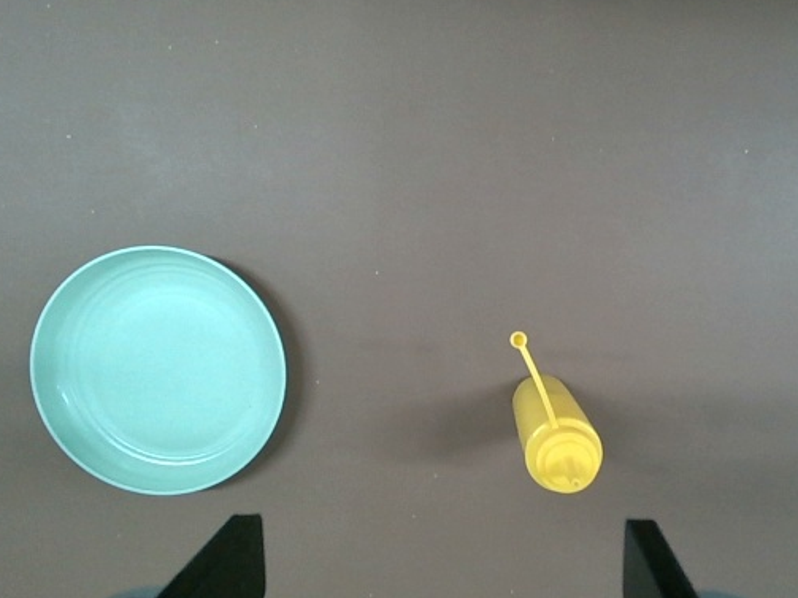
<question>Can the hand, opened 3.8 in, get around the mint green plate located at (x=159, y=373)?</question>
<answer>No</answer>
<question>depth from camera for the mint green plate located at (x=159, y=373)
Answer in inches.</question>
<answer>19.6</answer>
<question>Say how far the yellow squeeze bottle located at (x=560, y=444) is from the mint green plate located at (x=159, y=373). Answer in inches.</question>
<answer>13.4</answer>
